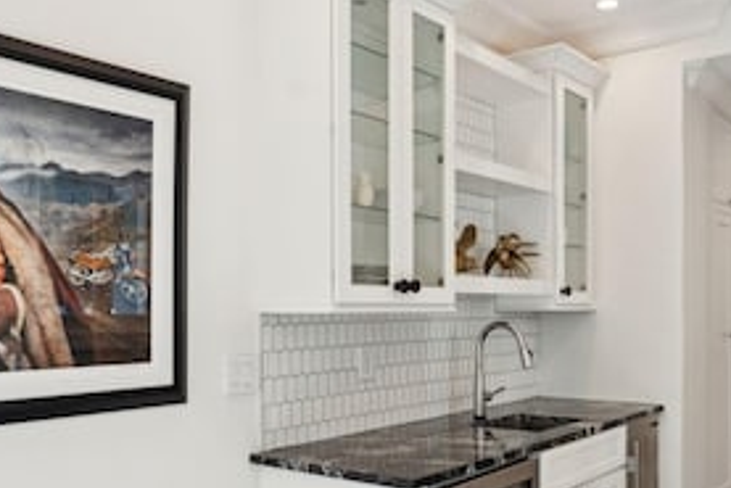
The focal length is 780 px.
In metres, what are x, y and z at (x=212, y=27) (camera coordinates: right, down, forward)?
(-0.47, -0.66, 2.52)

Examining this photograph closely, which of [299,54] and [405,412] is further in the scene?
[405,412]

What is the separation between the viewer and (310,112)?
8.22ft

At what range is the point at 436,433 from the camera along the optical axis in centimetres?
293

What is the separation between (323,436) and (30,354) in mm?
1113

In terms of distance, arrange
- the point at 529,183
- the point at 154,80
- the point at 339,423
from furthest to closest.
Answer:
the point at 529,183, the point at 339,423, the point at 154,80

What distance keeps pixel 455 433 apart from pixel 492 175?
1.08 meters

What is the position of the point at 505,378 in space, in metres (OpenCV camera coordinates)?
(0.70, 0.68, 3.78)

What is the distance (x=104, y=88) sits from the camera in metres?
2.20

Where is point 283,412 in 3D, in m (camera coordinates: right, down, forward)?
(-0.27, 0.59, 2.66)

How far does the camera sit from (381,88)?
2653 mm

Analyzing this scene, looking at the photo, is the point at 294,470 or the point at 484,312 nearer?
the point at 294,470

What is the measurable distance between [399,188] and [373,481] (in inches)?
39.1

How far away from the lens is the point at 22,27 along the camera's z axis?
206 cm

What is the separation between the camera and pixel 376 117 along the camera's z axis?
2631 millimetres

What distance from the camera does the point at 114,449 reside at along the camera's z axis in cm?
217

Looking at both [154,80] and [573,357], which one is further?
[573,357]

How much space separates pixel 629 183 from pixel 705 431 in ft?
4.47

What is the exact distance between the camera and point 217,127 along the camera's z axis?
252 cm

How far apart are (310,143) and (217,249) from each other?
1.44ft

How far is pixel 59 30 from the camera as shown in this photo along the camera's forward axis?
7.01 feet

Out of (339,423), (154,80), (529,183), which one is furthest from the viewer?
(529,183)

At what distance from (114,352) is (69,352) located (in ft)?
0.42
